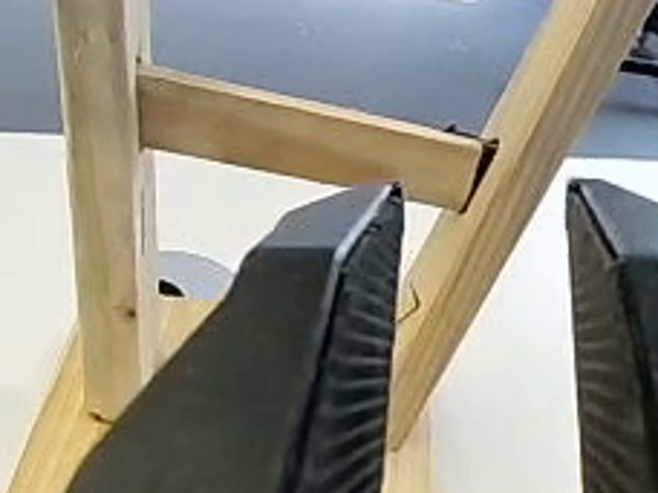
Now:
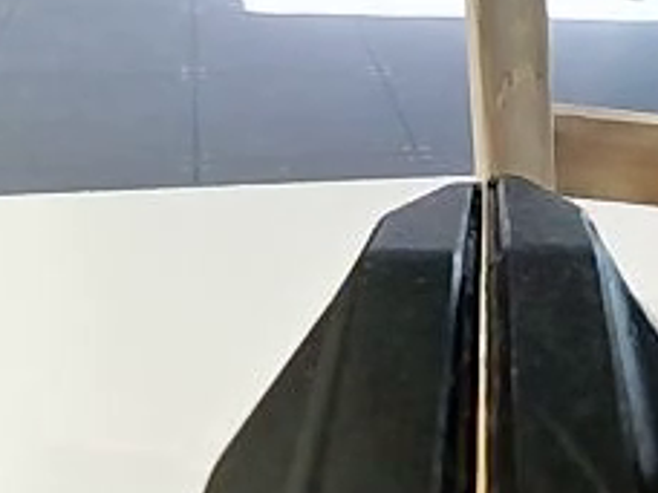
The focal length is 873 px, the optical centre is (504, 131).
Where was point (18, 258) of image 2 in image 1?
out of view
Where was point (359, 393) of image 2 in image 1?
on the gripper
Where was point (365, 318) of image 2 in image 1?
on the gripper
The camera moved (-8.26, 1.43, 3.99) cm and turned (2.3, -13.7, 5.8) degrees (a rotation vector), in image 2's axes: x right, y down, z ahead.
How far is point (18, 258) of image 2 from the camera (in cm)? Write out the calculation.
Same point in image 1: out of view, so can't triangulate
Depth by eye: about 37.2 cm
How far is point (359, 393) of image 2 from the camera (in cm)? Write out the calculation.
Same point in image 1: it moves with the camera, so can't triangulate
Depth by eye: about 6.4 cm
